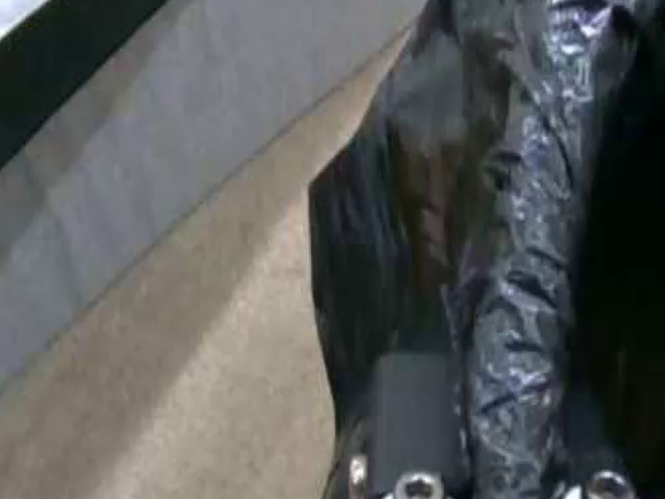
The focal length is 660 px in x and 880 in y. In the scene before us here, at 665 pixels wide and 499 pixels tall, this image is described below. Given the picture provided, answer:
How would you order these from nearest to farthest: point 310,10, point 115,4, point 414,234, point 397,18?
point 414,234
point 115,4
point 310,10
point 397,18

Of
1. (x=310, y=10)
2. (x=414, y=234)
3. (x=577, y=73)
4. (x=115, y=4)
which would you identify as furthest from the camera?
(x=310, y=10)

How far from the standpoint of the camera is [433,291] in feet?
0.427

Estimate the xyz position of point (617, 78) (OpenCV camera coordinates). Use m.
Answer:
(0.055, -0.025, 0.123)

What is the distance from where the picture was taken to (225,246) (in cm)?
64.9

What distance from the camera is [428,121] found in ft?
0.465

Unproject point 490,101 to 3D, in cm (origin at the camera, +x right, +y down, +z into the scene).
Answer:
(3.0, -2.1, 12.3)

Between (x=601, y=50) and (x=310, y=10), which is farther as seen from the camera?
(x=310, y=10)

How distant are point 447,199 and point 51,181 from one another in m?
0.464

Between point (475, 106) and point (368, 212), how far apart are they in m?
0.038

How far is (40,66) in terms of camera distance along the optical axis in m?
0.432

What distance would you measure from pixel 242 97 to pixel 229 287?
138 mm

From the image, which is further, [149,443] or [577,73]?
[149,443]

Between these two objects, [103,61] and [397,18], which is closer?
[103,61]

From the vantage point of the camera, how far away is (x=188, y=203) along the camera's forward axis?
65.8cm

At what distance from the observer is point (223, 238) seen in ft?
2.141

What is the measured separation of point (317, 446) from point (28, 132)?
264mm

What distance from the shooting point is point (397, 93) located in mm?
155

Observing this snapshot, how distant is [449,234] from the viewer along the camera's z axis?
12.9 cm

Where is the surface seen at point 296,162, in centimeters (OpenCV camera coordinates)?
(-3.4, -6.6, 70.0)

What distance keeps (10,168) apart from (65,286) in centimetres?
10.7

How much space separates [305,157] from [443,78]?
1.850 ft

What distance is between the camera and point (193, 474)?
52.8cm
